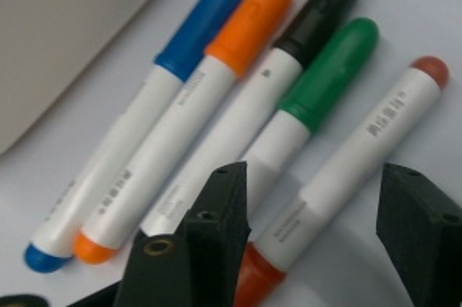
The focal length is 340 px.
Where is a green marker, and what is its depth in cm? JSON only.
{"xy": [306, 105], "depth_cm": 12.0}
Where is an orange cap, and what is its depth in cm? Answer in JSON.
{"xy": [255, 21], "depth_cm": 13.1}
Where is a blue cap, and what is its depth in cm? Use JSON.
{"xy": [178, 58], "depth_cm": 13.2}
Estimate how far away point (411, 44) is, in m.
0.132
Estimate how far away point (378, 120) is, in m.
0.113
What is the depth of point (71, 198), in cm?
12.6
